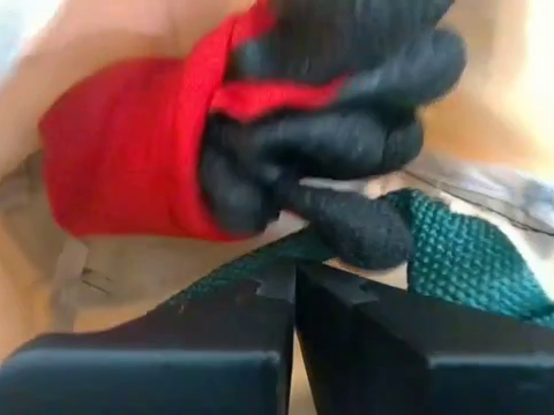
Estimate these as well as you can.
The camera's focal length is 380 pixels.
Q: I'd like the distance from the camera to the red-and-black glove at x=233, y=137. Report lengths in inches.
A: 4.0 in
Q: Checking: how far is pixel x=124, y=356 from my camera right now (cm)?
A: 3.5 cm
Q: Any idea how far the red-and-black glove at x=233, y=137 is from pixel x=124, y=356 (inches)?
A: 2.9 in
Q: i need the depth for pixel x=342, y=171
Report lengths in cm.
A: 10.5 cm
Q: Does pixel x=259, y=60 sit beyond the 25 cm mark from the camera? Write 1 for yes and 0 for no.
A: 0
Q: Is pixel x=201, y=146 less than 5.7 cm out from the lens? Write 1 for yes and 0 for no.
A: 0
